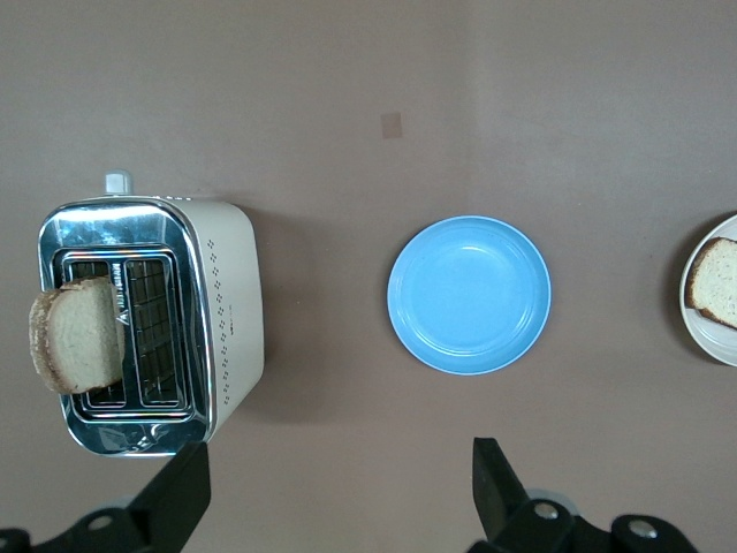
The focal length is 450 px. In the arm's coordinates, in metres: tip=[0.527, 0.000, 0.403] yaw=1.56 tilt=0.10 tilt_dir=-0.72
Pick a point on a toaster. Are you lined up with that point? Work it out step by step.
Toaster: at (177, 258)
Going straight down, the gripper lands at: (385, 277)
Gap right in the picture ≈ -0.177 m
Gap up in the picture ≈ 0.046 m
Picture right, in the arm's axes = (cos(yaw), sin(yaw)) = (cos(1.56), sin(1.56)) = (0.011, 1.000)
Picture up, in the arm's axes = (-sin(yaw), cos(yaw)) = (-1.000, 0.011)
Move = gap right × picture right + gap up × picture up = -0.177 × (0.011, 1.000) + 0.046 × (-1.000, 0.011) = (-0.048, -0.176) m
Goal = tip + move = (0.527, 0.000) + (-0.048, -0.176) = (0.479, -0.176) m
Length of the move = √((-0.048)² + (-0.176)²) = 0.182 m
Lined up (within 0.02 m)? 0.182 ≥ 0.02, so no
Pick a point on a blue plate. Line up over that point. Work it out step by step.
Blue plate: at (469, 281)
Going straight down, the gripper lands at: (385, 277)
Gap right in the picture ≈ 0.104 m
Gap up in the picture ≈ -0.006 m
Picture right, in the arm's axes = (cos(yaw), sin(yaw)) = (cos(1.56), sin(1.56)) = (0.011, 1.000)
Picture up, in the arm's axes = (-sin(yaw), cos(yaw)) = (-1.000, 0.011)
Move = gap right × picture right + gap up × picture up = 0.104 × (0.011, 1.000) + (-0.006) × (-1.000, 0.011) = (0.007, 0.104) m
Goal = tip + move = (0.527, 0.000) + (0.007, 0.104) = (0.534, 0.104) m
Length of the move = √(0.007² + 0.104²) = 0.104 m
Lined up to begin with (within 0.02 m)? 0.104 ≥ 0.02, so no
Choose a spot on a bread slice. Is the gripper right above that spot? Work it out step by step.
Bread slice: at (75, 331)
Going straight down, the gripper lands at: (385, 277)
Gap right in the picture ≈ -0.262 m
Gap up in the picture ≈ -0.013 m
Picture right, in the arm's axes = (cos(yaw), sin(yaw)) = (cos(1.56), sin(1.56)) = (0.011, 1.000)
Picture up, in the arm's axes = (-sin(yaw), cos(yaw)) = (-1.000, 0.011)
Move = gap right × picture right + gap up × picture up = -0.262 × (0.011, 1.000) + (-0.013) × (-1.000, 0.011) = (0.010, -0.262) m
Goal = tip + move = (0.527, 0.000) + (0.010, -0.262) = (0.537, -0.262) m
Length of the move = √(0.010² + (-0.262)²) = 0.262 m
Lined up (within 0.02 m)? 0.262 ≥ 0.02, so no
